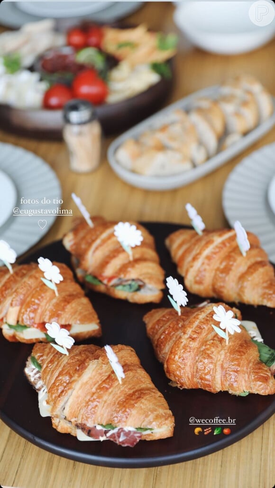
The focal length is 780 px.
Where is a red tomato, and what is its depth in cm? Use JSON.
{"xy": [90, 86], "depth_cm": 102.3}
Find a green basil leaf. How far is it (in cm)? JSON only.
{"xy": [92, 58], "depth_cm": 108.7}
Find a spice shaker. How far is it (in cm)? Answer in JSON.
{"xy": [81, 135], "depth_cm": 95.2}
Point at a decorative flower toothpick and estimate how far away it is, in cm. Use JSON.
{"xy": [225, 322], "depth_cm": 71.8}
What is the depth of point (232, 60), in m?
1.169
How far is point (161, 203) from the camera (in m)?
0.958
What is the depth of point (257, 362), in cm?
73.0
